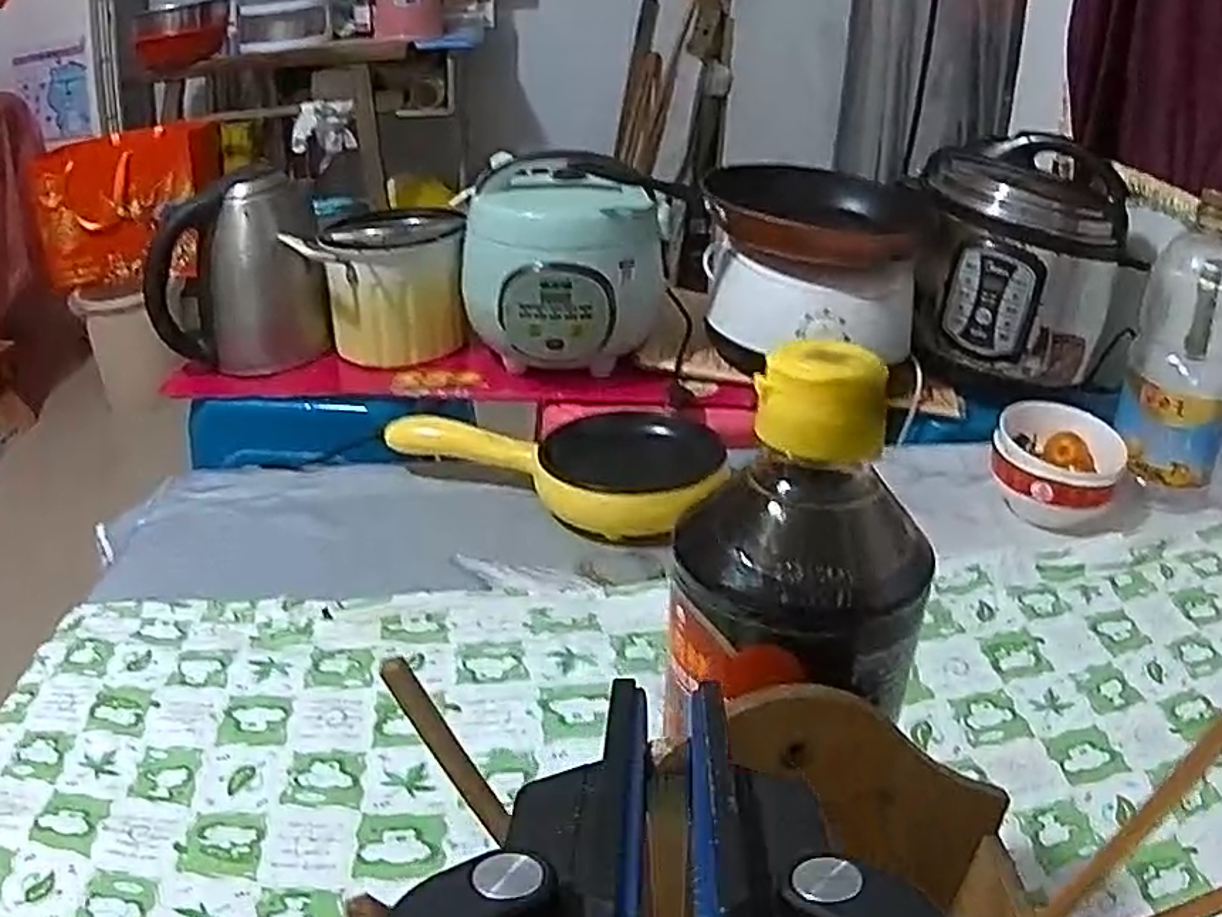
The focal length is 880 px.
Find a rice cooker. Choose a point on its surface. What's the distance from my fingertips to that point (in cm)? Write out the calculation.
Where the fingertips would meet: pixel (666, 716), depth ~ 13.1 cm
Rice cooker: pixel (564, 236), depth ~ 82.4 cm
Forward = object depth - fingertip depth = 82.4 - 13.1 = 69.3 cm
Right of the fingertips ~ -10.1 cm
Down from the fingertips ~ -28.1 cm
Distance = sqrt(forward**2 + right**2 + down**2) = sqrt(69.3**2 + (-10.1)**2 + (-28.1)**2) = 75.5 cm
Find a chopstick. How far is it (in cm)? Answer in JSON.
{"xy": [398, 672], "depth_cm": 19.4}
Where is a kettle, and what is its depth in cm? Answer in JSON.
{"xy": [264, 313], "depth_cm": 87.2}
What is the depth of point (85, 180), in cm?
150.1
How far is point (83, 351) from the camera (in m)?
1.91
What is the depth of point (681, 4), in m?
2.07
